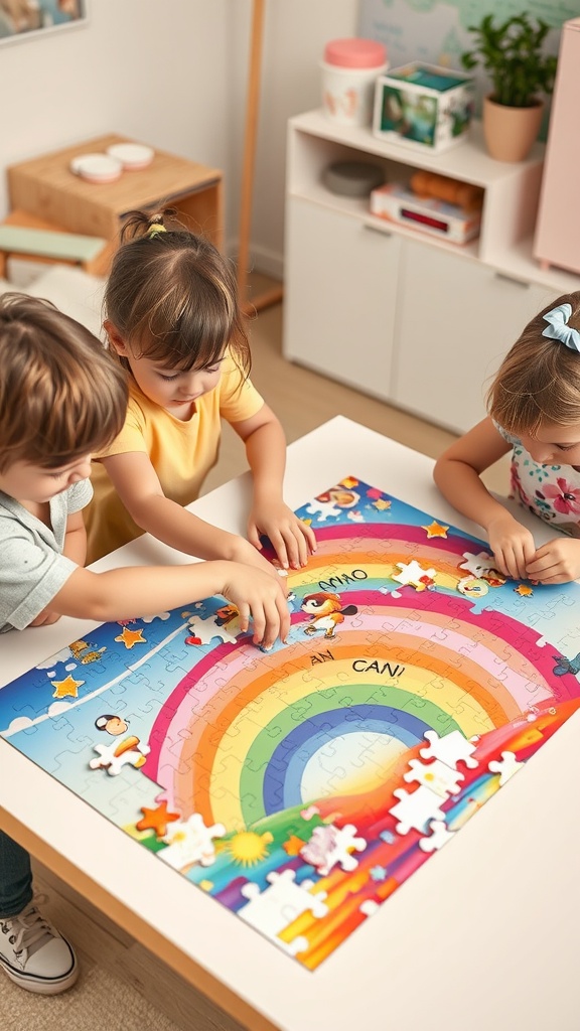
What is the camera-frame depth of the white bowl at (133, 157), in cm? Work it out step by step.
Opposite edges: (106, 149), (152, 161)
Actual span across the line of sight ≈ 13.1 cm
Span in the image = sqrt((152 - 106)^2 + (161 - 149)^2) = 48 px
Focal length ≈ 1030 px
Distance from the camera = focal length * actual span / span in the image = 1030 * 13.1 / 48 = 281.1 cm
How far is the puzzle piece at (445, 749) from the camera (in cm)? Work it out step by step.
Opposite edges: (419, 751), (475, 750)
Actual span across the line of sight ≈ 5.9 cm
Span in the image = sqrt((475 - 419)^2 + (751 - 750)^2) = 56 px
Distance from the camera = focal length * actual span / span in the image = 1030 * 5.9 / 56 = 108.5 cm
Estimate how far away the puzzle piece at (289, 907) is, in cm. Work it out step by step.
Opposite edges: (241, 891), (308, 941)
Actual span across the line of sight ≈ 7.6 cm
Span in the image = sqrt((308 - 241)^2 + (941 - 891)^2) = 84 px
Distance from the camera = focal length * actual span / span in the image = 1030 * 7.6 / 84 = 93.2 cm
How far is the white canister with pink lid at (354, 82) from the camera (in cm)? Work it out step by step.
Opposite edges: (354, 37), (354, 126)
Actual span across the line of sight ≈ 23.0 cm
Span in the image = 126 - 37 = 89 px
Distance from the camera = focal length * actual span / span in the image = 1030 * 23.0 / 89 = 266.2 cm
